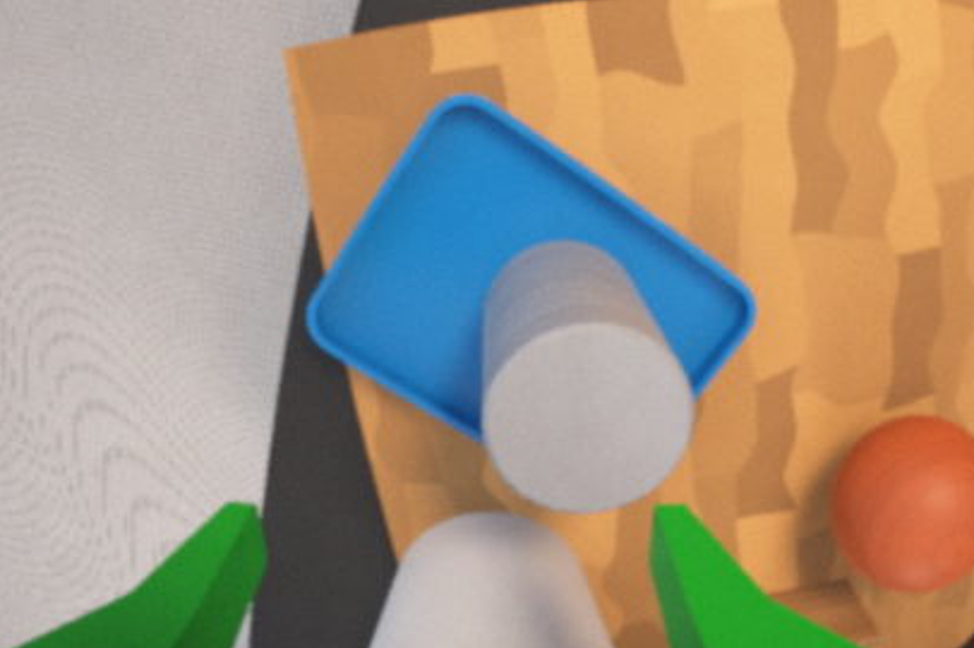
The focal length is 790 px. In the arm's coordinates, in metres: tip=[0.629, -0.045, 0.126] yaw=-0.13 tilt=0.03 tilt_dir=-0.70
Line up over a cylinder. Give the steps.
Cylinder: pixel (579, 382)
Spot straight below the gripper: (466, 337)
Offset right in the picture ≈ 0.025 m
Offset up in the picture ≈ 0.017 m (measured in the arm's xy plane; from this camera angle, the point appears below the landing spot)
Picture right, in the arm's axes = (cos(yaw), sin(yaw)) = (cos(-0.13), sin(-0.13)) = (0.992, -0.130)
Picture up, in the arm's axes = (-sin(yaw), cos(yaw)) = (0.130, 0.992)
Move = offset right · picture right + offset up · picture up = 0.025 · (0.992, -0.130) + 0.017 · (0.130, 0.992) = (0.027, 0.014) m
New position = tip + move = (0.629, -0.045) + (0.027, 0.014) = (0.656, -0.031) m
Length of the move = √(0.027² + 0.014²) = 0.030 m
Lined up before the move (within 0.02 m)? 0.030 ≥ 0.02, so no
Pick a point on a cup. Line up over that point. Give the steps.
Cup: pixel (490, 632)
Spot straight below the gripper: (466, 337)
Offset right in the picture ≈ 0.006 m
Offset up in the picture ≈ -0.053 m
Picture right, in the arm's axes = (cos(yaw), sin(yaw)) = (cos(-0.13), sin(-0.13)) = (0.992, -0.130)
Picture up, in the arm's axes = (-sin(yaw), cos(yaw)) = (0.130, 0.992)
Move = offset right · picture right + offset up · picture up = 0.006 · (0.992, -0.130) + (-0.053) · (0.130, 0.992) = (-0.001, -0.053) m
New position = tip + move = (0.629, -0.045) + (-0.001, -0.053) = (0.628, -0.098) m
Length of the move = √((-0.001)² + (-0.053)²) = 0.053 m
Lined up before the move (within 0.02 m)? 0.053 ≥ 0.02, so no
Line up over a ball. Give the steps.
Ball: pixel (915, 505)
Spot straight below the gripper: (466, 337)
Offset right in the picture ≈ 0.125 m
Offset up in the picture ≈ -0.035 m
Picture right, in the arm's axes = (cos(yaw), sin(yaw)) = (cos(-0.13), sin(-0.13)) = (0.992, -0.130)
Picture up, in the arm's axes = (-sin(yaw), cos(yaw)) = (0.130, 0.992)
Move = offset right · picture right + offset up · picture up = 0.125 · (0.992, -0.130) + (-0.035) · (0.130, 0.992) = (0.119, -0.051) m
New position = tip + move = (0.629, -0.045) + (0.119, -0.051) = (0.748, -0.096) m
Length of the move = √(0.119² + (-0.051)²) = 0.129 m
Lined up before the move (within 0.02 m)? 0.129 ≥ 0.02, so no
